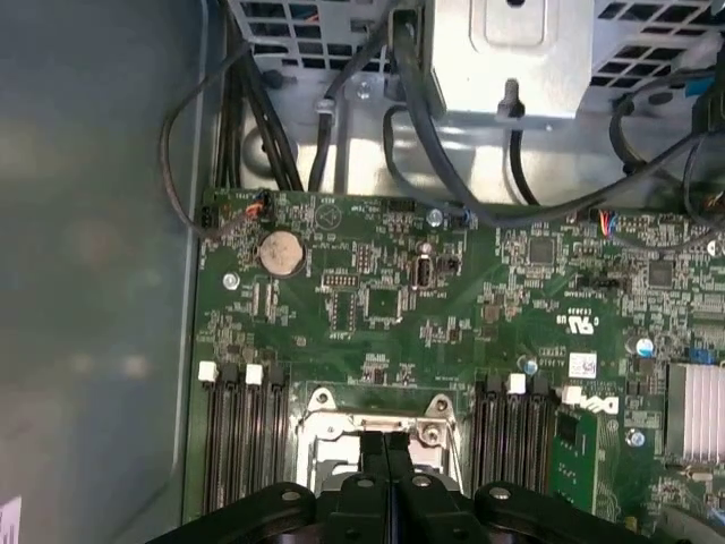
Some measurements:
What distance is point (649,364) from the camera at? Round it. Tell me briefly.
The camera sees point (649,364) at a depth of 21 cm.

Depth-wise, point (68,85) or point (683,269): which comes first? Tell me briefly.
Point (68,85) and point (683,269) differ in depth, and the closer of them is point (68,85).

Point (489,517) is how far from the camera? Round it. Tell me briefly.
In camera coordinates, point (489,517) has a depth of 10 cm.

